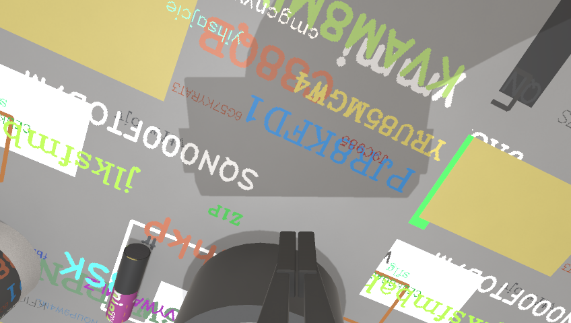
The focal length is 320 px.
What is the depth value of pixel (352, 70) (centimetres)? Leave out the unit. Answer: 15.3
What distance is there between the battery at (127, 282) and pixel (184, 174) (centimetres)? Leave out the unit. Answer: 7.1
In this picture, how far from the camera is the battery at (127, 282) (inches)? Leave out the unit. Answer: 7.2
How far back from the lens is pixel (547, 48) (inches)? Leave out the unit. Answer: 5.8
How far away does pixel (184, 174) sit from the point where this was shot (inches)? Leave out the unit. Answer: 6.9
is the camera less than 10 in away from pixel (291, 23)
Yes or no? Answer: yes
